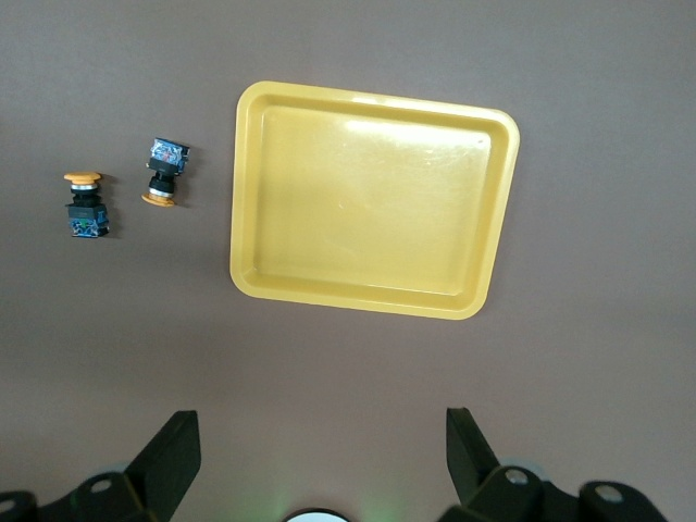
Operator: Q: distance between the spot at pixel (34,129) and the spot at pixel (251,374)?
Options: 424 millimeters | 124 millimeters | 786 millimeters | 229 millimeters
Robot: 424 millimeters
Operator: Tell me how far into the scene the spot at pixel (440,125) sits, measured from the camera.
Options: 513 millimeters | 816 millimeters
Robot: 513 millimeters
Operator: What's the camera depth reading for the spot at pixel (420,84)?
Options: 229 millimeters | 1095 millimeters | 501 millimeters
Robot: 501 millimeters
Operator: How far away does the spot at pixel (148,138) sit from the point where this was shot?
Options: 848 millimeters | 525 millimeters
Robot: 525 millimeters
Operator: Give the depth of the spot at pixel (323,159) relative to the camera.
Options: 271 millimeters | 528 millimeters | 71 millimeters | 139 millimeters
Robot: 528 millimeters
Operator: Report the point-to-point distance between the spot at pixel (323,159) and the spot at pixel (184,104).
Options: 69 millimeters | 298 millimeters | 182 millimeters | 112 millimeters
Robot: 182 millimeters
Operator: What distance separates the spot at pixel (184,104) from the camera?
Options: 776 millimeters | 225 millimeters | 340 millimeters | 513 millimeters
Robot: 513 millimeters
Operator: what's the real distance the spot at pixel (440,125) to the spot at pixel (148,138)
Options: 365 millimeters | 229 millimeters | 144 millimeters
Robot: 365 millimeters
